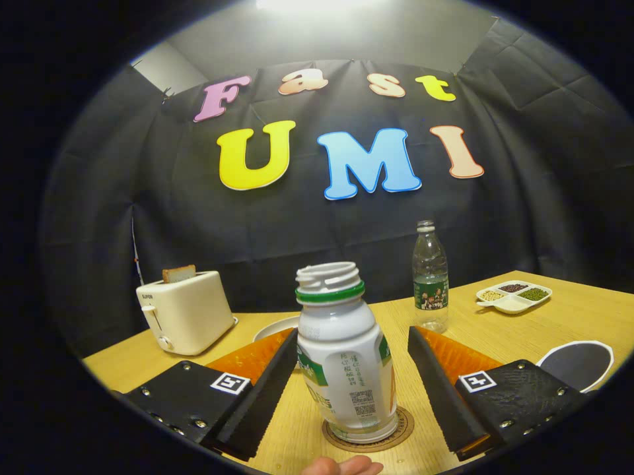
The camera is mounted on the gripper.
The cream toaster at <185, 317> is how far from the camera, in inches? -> 12.4 inches
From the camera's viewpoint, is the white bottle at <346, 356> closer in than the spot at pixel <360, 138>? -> Yes
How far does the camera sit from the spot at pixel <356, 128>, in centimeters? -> 68.9 centimeters
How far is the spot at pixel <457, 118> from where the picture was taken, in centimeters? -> 66.1 centimeters
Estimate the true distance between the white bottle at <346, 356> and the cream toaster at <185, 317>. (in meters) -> 0.351 meters
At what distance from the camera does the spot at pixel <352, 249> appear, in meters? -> 0.647 meters
